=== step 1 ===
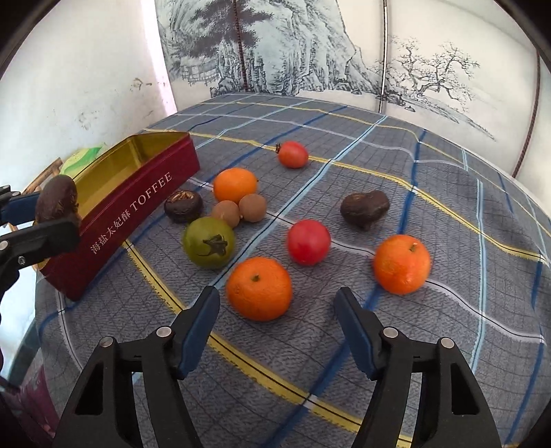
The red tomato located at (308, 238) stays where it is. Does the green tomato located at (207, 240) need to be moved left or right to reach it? Right.
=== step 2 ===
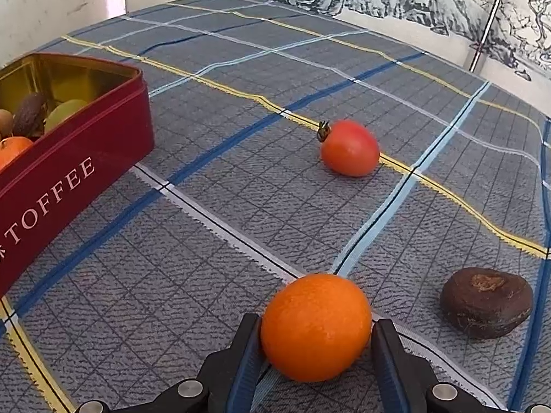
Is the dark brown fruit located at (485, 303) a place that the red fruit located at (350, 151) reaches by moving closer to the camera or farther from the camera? Closer.
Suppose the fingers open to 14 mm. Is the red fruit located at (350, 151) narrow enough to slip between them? No.
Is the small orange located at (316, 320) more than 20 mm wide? Yes.
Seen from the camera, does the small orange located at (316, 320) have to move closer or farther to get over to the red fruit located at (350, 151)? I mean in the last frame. Farther.
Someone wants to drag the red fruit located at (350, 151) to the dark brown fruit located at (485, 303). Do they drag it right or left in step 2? Right.
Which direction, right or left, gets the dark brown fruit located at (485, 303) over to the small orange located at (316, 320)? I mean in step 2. Left.
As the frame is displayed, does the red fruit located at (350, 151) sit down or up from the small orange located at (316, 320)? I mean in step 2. Up.
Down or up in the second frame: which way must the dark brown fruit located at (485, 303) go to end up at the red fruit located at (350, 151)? Up.
